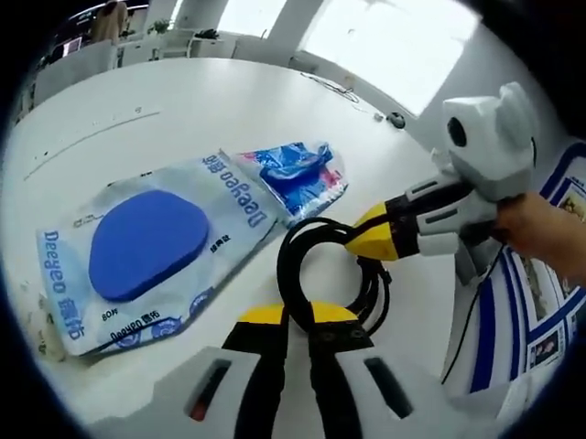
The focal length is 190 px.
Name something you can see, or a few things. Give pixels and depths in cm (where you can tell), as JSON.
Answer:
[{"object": "coiled black cable", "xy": [316, 265]}, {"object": "white round desk", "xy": [183, 110], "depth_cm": 24.7}]

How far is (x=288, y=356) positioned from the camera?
11.4 centimetres

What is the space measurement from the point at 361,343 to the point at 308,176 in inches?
7.79

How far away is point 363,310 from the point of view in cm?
15.3

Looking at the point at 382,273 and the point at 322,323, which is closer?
the point at 322,323

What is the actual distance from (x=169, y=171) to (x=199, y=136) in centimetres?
10.0

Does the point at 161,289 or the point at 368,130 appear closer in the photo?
the point at 161,289

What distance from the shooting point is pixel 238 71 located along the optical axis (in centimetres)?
52.1

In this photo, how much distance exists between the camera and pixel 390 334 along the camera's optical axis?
0.510 feet

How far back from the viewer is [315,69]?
73.63 inches

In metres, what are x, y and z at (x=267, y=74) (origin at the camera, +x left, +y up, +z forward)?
(0.125, 0.585, 0.624)

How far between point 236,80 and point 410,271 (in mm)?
623

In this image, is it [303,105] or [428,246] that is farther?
[303,105]

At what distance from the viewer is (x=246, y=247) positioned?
5.73 inches

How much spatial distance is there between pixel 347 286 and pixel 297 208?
0.095 metres

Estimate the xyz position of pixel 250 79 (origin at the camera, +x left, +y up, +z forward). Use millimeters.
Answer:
(155, 447, 491)

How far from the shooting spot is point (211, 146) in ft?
0.708

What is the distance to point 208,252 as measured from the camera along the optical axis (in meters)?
0.131
